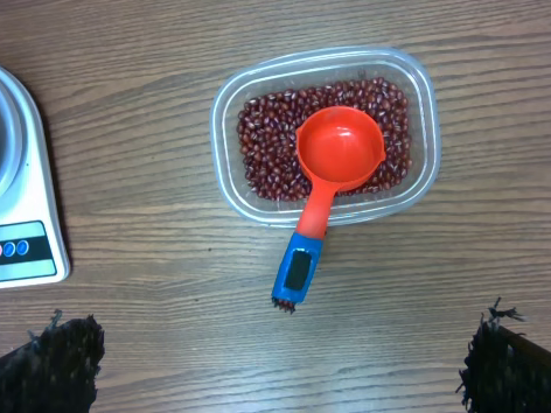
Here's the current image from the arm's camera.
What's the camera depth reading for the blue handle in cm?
From where the picture was taken, the blue handle is about 25.6 cm away.
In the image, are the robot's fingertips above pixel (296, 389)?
Yes.
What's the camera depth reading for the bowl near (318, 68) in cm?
From where the picture was taken, the bowl near (318, 68) is about 26.7 cm away.
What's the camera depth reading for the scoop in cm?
From where the picture was taken, the scoop is about 28.6 cm away.
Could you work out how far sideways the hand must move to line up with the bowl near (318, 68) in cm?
The left/right displacement of the bowl near (318, 68) relative to the tool tip is 1.9 cm right.
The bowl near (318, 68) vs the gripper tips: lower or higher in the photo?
The bowl near (318, 68) is higher in the photo.
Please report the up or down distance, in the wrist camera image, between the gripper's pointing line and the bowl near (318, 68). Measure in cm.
For the arm to point straight at the bowl near (318, 68), its up/down shift in the gripper's own frame is 4.6 cm up.
